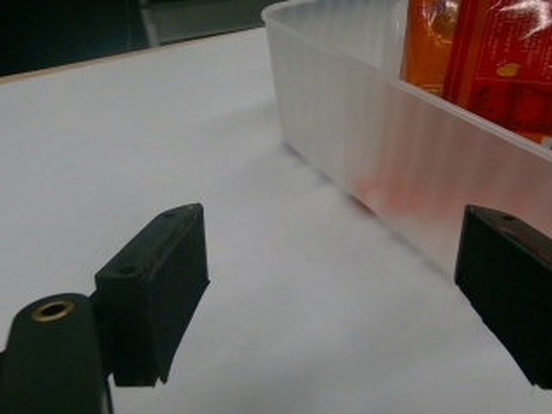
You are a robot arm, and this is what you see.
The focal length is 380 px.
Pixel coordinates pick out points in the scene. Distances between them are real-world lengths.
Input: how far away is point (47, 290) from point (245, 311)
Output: About 10.6 cm
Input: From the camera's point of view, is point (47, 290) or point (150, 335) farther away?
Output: Point (47, 290)
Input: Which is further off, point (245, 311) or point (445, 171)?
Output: Point (245, 311)
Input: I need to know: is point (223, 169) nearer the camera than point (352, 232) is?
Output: No
